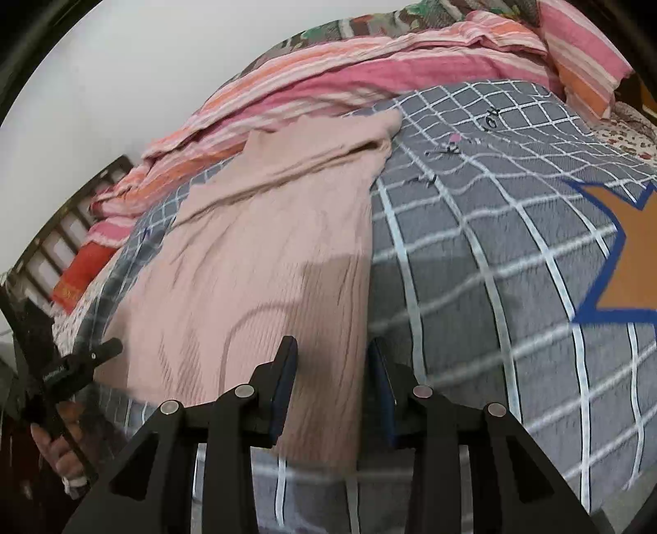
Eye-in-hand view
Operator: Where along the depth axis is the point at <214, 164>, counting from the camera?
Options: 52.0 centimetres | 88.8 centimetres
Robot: 52.0 centimetres
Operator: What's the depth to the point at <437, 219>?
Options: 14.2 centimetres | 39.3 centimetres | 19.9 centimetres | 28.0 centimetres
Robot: 14.2 centimetres
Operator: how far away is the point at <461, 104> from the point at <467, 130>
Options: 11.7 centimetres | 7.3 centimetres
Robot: 7.3 centimetres
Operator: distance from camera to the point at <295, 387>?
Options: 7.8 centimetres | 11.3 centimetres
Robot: 11.3 centimetres
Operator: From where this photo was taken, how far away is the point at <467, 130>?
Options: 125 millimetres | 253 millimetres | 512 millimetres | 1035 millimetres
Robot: 253 millimetres
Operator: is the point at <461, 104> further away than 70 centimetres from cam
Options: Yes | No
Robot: No
